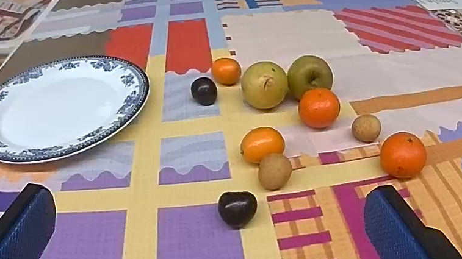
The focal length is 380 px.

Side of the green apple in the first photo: right.
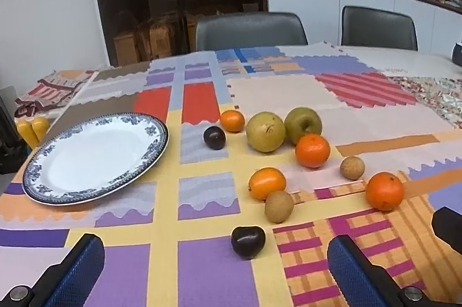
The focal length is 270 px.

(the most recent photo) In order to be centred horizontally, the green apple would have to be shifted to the left.
